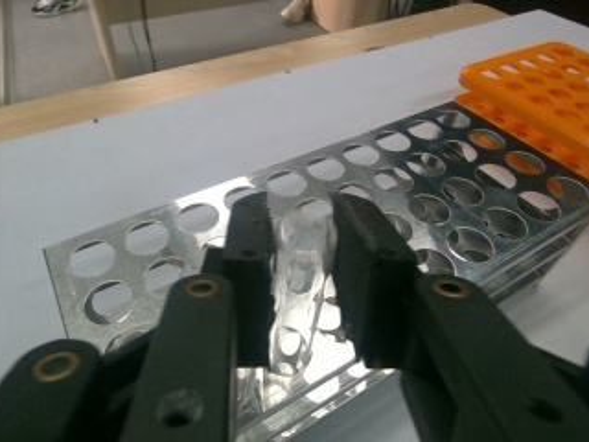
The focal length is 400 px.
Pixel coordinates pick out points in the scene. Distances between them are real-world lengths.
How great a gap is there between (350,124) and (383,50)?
0.519 feet

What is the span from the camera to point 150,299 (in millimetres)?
145

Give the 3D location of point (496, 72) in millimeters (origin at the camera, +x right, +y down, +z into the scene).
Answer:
(165, -122, 343)

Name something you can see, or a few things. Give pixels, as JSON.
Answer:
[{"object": "clear test tube", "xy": [302, 277]}]

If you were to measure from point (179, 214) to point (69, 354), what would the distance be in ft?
0.396

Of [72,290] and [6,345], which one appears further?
[6,345]

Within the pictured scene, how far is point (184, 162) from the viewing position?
313 mm

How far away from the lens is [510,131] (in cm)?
33.7

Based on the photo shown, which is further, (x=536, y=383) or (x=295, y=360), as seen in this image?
(x=295, y=360)

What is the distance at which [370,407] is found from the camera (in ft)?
0.648

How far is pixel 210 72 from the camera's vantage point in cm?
45.3

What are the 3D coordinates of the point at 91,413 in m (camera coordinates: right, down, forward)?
(-0.028, 0.027, 0.053)

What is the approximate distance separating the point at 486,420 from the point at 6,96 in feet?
6.837

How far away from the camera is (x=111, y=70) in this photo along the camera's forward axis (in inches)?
60.84

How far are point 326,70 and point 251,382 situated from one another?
0.376 m

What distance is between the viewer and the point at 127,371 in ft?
0.216

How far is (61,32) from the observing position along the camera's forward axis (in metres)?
2.069

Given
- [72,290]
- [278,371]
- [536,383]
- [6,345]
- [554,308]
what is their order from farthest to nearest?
[554,308] > [6,345] > [72,290] > [278,371] > [536,383]
